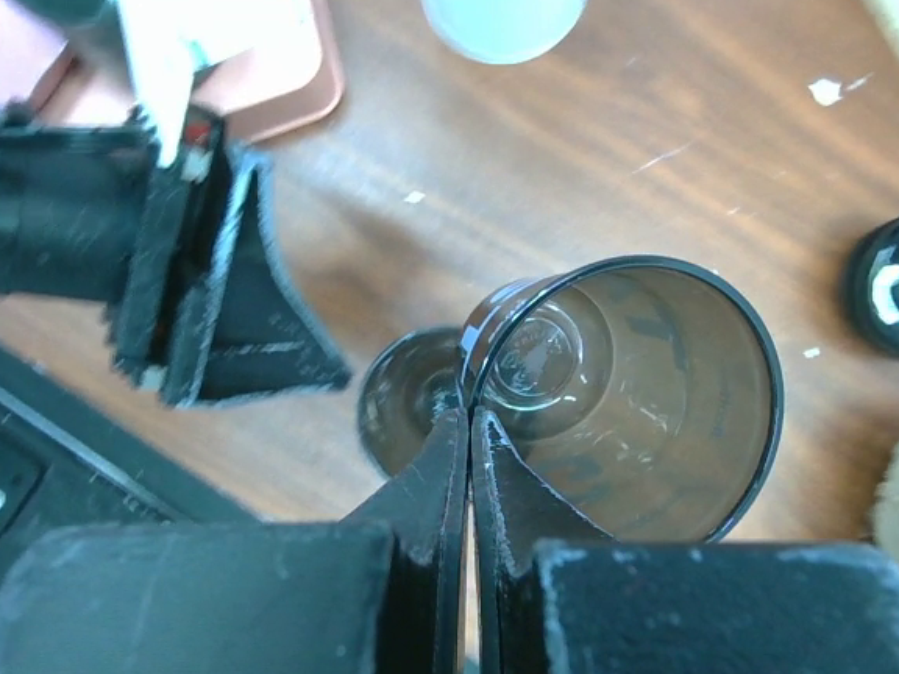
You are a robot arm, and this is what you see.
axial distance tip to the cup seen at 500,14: 29 centimeters
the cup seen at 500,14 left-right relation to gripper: right
